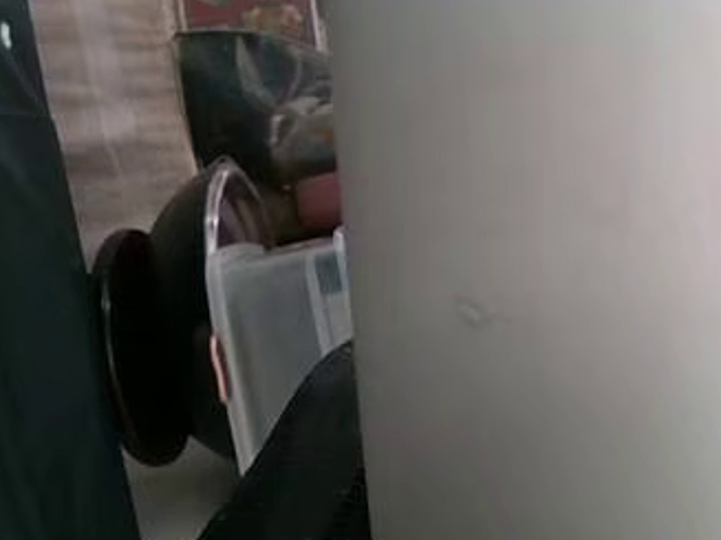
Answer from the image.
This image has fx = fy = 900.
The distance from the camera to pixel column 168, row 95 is 1248 mm.
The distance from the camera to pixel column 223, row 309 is 882 mm.
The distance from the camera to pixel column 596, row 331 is 53 mm.
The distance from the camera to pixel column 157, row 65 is 1248 mm.
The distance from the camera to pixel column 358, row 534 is 64 mm.
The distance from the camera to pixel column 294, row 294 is 886 mm.
